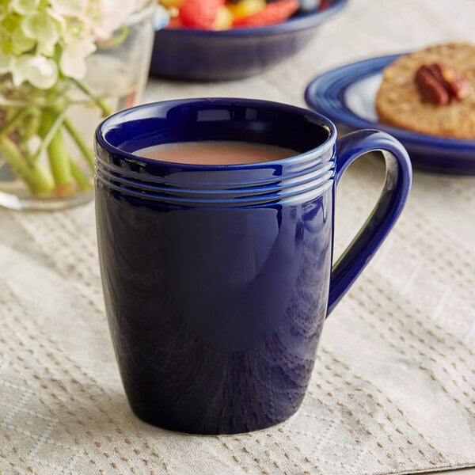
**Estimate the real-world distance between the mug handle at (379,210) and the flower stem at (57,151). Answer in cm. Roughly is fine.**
23 centimeters

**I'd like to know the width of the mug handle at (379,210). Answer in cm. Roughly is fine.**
3 centimeters

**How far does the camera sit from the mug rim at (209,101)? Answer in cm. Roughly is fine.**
50 centimeters

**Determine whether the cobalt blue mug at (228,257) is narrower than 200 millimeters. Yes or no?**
Yes

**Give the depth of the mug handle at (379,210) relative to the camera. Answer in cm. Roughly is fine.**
51 centimeters

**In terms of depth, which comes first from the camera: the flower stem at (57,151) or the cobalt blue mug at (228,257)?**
The cobalt blue mug

